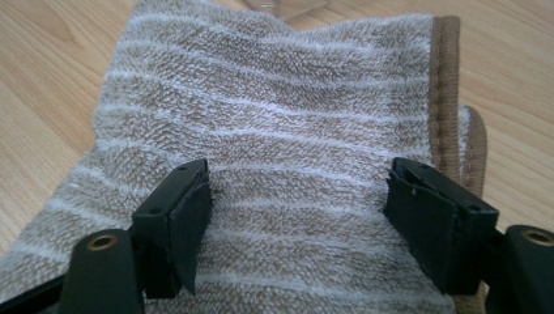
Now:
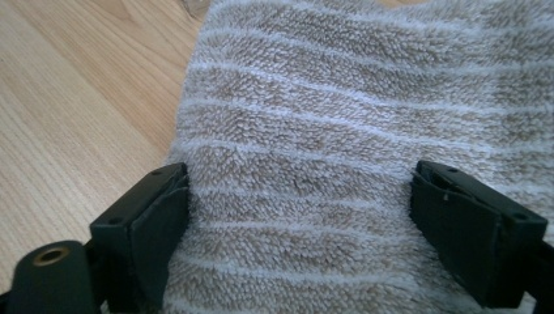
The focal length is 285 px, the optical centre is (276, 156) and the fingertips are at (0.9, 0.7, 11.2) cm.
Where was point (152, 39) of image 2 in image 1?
[94, 60]
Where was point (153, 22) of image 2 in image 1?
[96, 44]
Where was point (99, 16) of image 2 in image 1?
[40, 36]
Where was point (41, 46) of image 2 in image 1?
out of view
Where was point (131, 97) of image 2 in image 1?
[68, 117]
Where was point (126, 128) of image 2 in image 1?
[61, 148]
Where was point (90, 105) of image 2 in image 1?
[24, 125]
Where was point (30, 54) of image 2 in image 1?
out of view
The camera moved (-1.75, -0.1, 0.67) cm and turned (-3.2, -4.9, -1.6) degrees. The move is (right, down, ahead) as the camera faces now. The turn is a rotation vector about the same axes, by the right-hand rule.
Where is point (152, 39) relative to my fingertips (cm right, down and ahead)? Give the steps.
Match in image 1: (94, 60)
Lens distortion: small
Without the rotation = (94, 60) rotated by (3.2, 4.9, 1.6) degrees = (126, 42)
Disparity in x = 126 - 152 = -26 px
Pixels from centre = 126 - 276 = -150 px
Depth = (focal length * move right - pixels from centre * move ahead) / disparity = (285 * (-1.75) - (-150) * 0.67) / (-26) = (-498.75 - (-100.5)) / (-26) = -398.25 / (-26) = 15.3 cm
Right of the camera = (x - centre x) * depth / focal length = (152 - 276) * 15.3 / 285 = -6.7 cm
Down from the camera = (y - centre y) * depth / focal length = (39 - 156) * 15.3 / 285 = -6.3 cm
From the fingertips = (right, down, depth) - fingertips = (-6.7, -6.3, 15.3) - (0.9, 0.7, 11.2) = (-7.6, -7.0, 4.1) cm
Would the fingertips close on that exact spot? no
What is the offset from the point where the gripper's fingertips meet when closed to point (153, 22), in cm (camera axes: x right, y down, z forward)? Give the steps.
Match in image 1: (96, 44)
Lens distortion: small
Without the rotation = (96, 44) rotated by (3.2, 4.9, 1.6) degrees = (128, 27)
Disparity in x = 128 - 153 = -25 px
Pixels from centre = 128 - 276 = -148 px
Depth = (focal length * move right - pixels from centre * move ahead) / disparity = (285 * (-1.75) - (-148) * 0.67) / (-25) = (-498.75 - (-99.16)) / (-25) = -399.59 / (-25) = 16.0 cm
Right of the camera = (x - centre x) * depth / focal length = (153 - 276) * 16.0 / 285 = -6.9 cm
Down from the camera = (y - centre y) * depth / focal length = (22 - 156) * 16.0 / 285 = -7.5 cm
From the fingertips = (right, down, depth) - fingertips = (-6.9, -7.5, 16.0) - (0.9, 0.7, 11.2) = (-7.8, -8.2, 4.8) cm
Would the fingertips close on that exact spot? no
